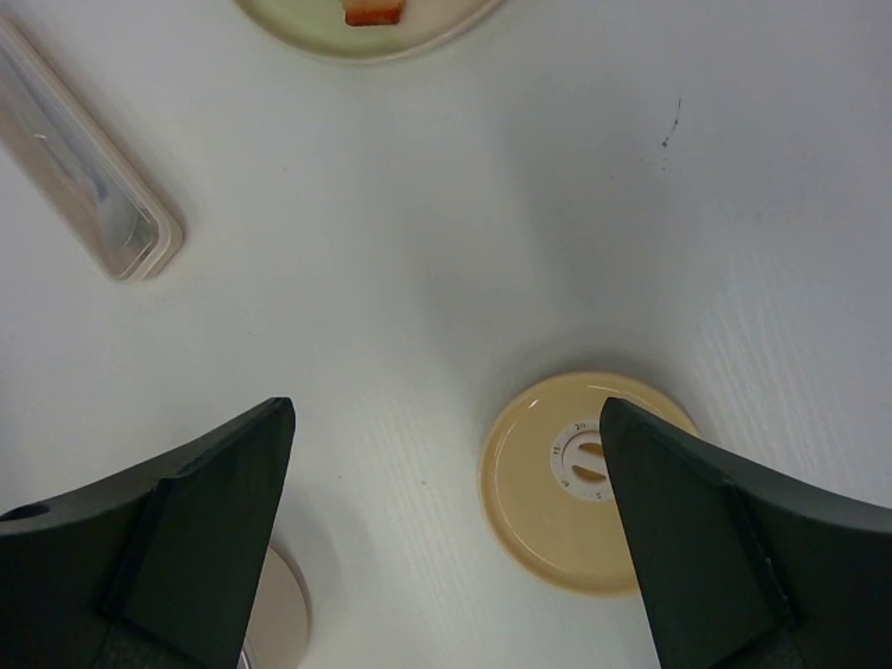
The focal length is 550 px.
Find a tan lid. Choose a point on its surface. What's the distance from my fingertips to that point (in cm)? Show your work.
Where the fingertips would meet: at (445, 411), depth: about 14.9 cm
Tan lid: at (547, 494), depth: about 27.9 cm
Ahead = object depth - fingertip depth = 27.9 - 14.9 = 13.0 cm
Right of the fingertips: about 5.1 cm
Down from the fingertips: about 5.9 cm
Total distance = sqrt(ahead^2 + right^2 + down^2) = sqrt(13.0^2 + 5.1^2 + 5.9^2) = 15.2 cm
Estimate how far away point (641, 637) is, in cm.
28.3
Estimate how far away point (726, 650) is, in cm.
8.4
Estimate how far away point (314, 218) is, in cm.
30.5
